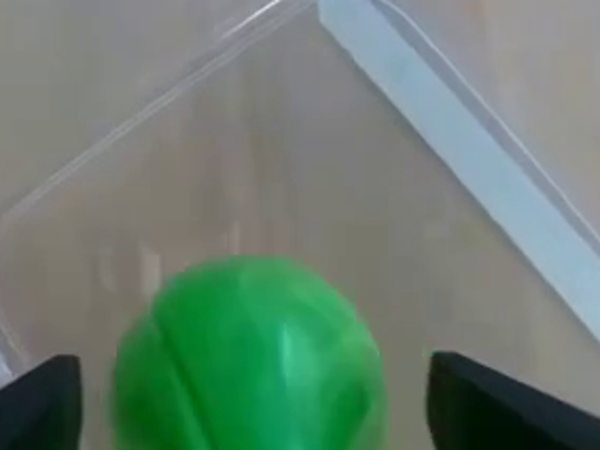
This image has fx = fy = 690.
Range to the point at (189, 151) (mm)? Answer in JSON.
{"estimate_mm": 162}
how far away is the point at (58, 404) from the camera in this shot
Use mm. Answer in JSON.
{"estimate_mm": 86}
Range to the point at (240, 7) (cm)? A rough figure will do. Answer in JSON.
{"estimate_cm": 17}
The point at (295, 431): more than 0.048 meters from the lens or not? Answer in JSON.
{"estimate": true}
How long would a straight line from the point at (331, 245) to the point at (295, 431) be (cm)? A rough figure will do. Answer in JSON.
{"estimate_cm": 6}
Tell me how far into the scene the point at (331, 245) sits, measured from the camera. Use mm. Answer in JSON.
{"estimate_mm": 159}
